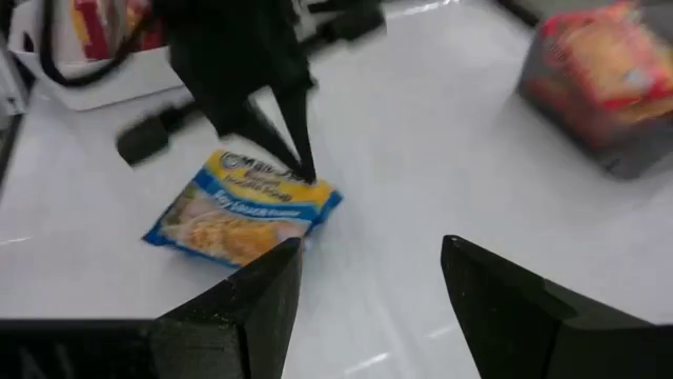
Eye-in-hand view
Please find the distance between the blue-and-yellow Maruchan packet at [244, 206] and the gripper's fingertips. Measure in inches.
Around 8.0 inches.
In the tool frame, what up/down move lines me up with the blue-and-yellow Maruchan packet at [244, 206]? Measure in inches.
Down: 2.3 inches.
